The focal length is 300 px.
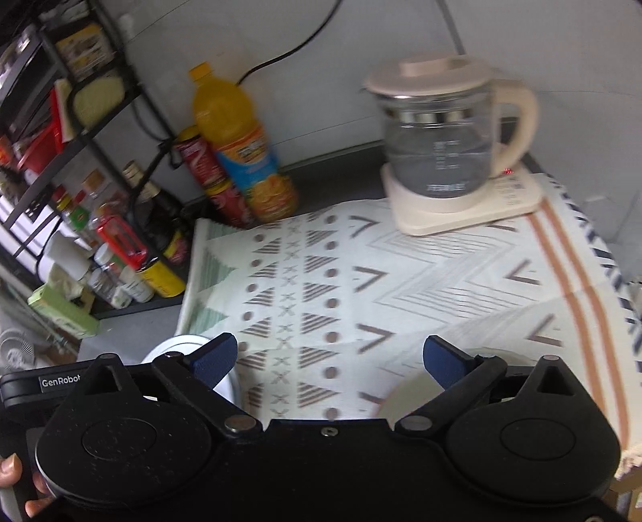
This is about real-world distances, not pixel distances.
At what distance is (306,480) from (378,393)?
0.888 ft

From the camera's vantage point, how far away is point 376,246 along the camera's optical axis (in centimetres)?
39.8

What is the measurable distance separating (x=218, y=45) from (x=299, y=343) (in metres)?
0.433

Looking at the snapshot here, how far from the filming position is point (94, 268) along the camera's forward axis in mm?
457

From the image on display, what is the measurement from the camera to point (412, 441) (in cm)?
5.1

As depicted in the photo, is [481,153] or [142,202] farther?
[142,202]

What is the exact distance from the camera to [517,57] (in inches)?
12.86

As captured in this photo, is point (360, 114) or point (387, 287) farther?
point (360, 114)

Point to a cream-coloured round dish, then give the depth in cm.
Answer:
(405,396), 27.7 cm

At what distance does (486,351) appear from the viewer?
275mm

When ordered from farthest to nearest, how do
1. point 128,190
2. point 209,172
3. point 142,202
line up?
1. point 209,172
2. point 142,202
3. point 128,190

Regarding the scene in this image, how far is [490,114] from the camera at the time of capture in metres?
0.271

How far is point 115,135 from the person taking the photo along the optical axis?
0.404 meters

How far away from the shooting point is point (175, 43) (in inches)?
12.12

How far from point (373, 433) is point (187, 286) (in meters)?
0.418

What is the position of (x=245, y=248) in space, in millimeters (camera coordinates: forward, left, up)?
(479, 137, 26)

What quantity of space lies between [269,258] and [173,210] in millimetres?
192

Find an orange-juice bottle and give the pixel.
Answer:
(237, 141)

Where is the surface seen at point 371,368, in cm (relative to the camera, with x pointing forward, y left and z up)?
(30.7, -4.6, -11.3)
